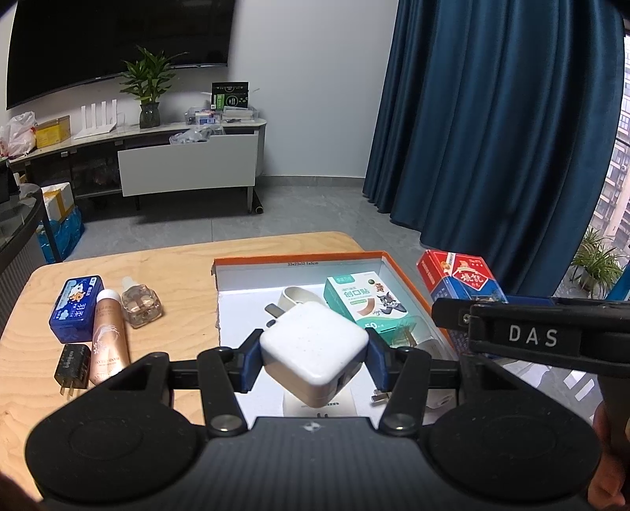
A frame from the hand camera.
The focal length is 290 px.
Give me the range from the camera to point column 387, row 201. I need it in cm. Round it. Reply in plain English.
Measured from the camera, point column 387, row 201 is 154 centimeters away.
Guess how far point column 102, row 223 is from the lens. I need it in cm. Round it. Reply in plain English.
In this image, the depth of point column 102, row 223 is roughly 115 centimeters.
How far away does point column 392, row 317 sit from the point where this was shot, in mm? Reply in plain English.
Point column 392, row 317 appears at a camera distance of 302 millimeters.
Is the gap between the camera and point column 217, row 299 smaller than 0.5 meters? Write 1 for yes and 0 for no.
1
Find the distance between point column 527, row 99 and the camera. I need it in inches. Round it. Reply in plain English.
Point column 527, row 99 lies at roughly 27 inches from the camera.
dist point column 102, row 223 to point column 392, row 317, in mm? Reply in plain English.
Point column 102, row 223 and point column 392, row 317 sit about 1433 millimeters from each other.
